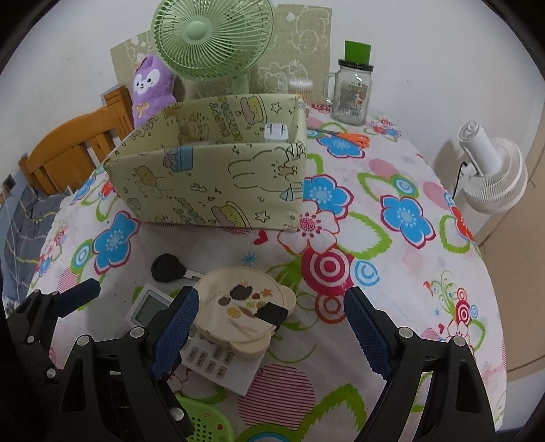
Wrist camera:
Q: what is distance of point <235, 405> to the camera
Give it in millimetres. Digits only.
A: 117
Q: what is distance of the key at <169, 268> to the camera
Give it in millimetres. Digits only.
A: 190
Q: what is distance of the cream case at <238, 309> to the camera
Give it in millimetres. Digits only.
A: 144
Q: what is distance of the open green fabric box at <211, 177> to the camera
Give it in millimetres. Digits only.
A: 158
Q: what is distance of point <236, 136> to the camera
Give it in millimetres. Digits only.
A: 277
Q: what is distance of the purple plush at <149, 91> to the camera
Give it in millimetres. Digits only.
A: 349
